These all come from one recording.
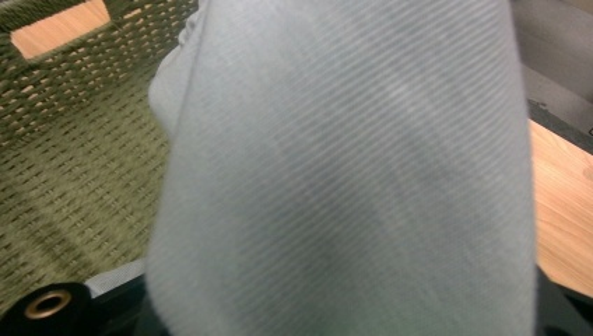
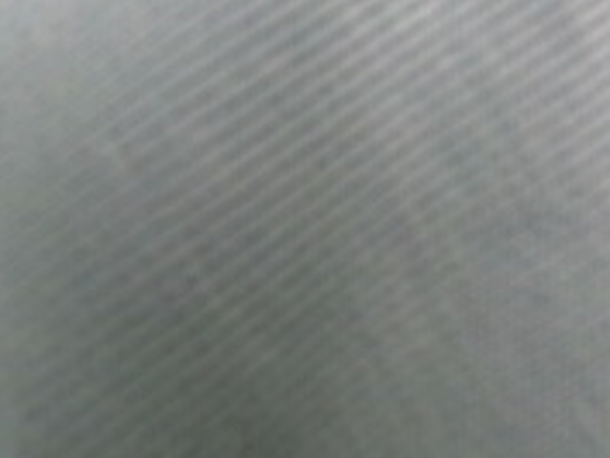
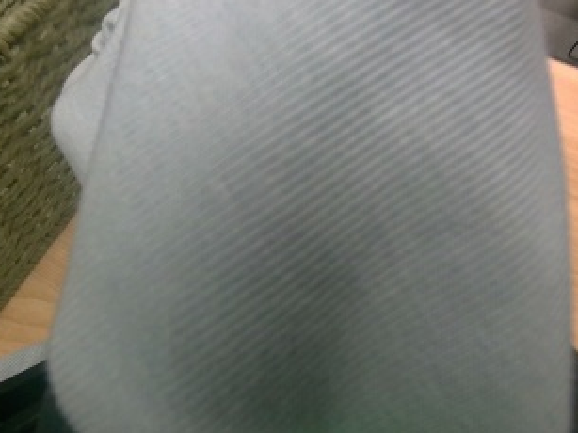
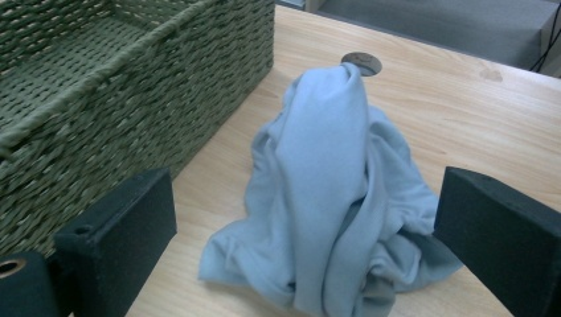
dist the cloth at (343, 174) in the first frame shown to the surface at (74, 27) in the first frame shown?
18.4 inches.
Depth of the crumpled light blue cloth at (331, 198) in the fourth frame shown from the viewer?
5.4 inches.
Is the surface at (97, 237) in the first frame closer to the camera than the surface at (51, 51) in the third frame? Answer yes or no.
No.
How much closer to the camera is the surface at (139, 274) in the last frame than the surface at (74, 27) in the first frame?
12.1 inches.
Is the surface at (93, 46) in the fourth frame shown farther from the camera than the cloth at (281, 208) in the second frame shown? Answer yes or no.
Yes.
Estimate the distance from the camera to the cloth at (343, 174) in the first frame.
2.1 inches.
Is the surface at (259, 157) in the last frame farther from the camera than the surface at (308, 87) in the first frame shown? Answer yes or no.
Yes.
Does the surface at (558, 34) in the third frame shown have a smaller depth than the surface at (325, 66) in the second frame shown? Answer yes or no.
No.
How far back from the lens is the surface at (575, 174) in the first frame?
14.2 inches.
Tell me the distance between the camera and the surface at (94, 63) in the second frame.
2.0 inches.
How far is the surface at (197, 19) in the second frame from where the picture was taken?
2.0 inches.
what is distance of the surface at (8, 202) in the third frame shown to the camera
6.8 inches.
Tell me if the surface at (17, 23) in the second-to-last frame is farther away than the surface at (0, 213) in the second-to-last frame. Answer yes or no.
No.
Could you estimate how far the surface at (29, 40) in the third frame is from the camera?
5.7 inches.
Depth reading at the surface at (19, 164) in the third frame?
6.7 inches.
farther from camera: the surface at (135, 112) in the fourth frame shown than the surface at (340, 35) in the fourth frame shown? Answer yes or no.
No.
